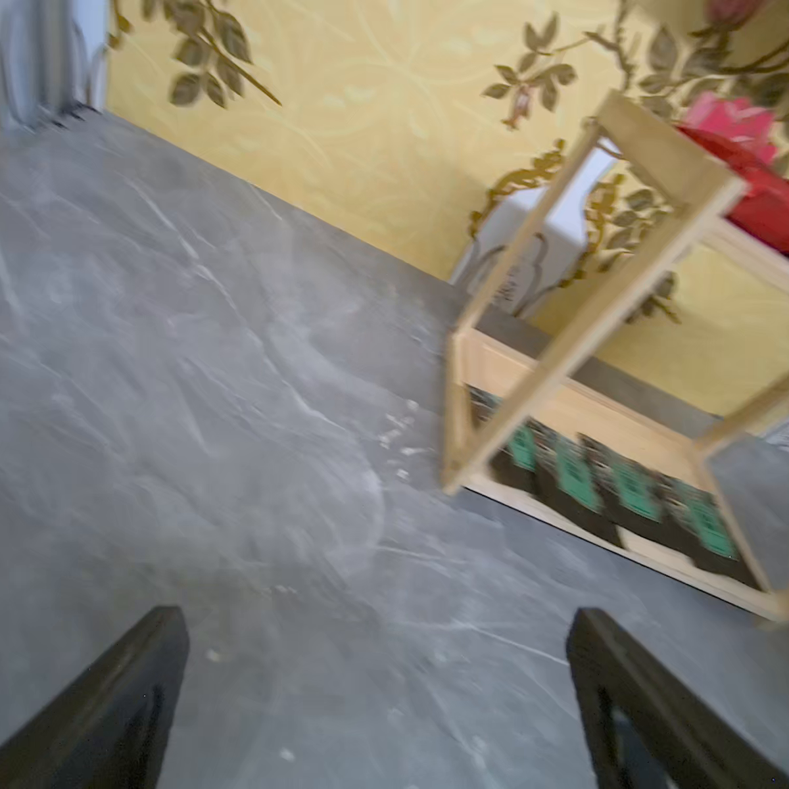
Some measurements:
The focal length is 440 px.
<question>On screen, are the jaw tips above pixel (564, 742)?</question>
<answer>yes</answer>
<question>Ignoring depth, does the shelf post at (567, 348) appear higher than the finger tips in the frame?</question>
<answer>yes</answer>
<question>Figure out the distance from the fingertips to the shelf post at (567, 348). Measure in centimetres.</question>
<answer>approx. 19.2cm</answer>
